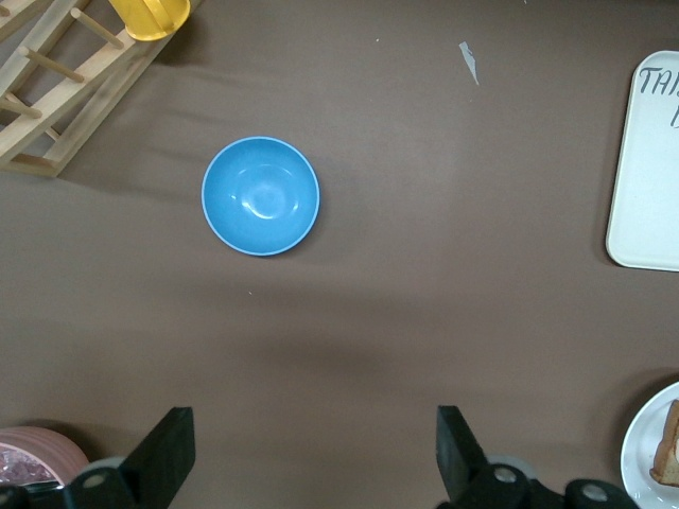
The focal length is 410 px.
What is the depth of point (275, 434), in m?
0.551
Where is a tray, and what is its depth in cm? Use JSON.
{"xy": [647, 159], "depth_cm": 51.2}
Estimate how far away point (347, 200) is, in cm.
51.7
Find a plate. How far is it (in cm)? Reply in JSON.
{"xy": [641, 457], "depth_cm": 55.0}
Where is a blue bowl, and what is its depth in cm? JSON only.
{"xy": [260, 196], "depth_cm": 50.3}
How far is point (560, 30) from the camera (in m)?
0.496
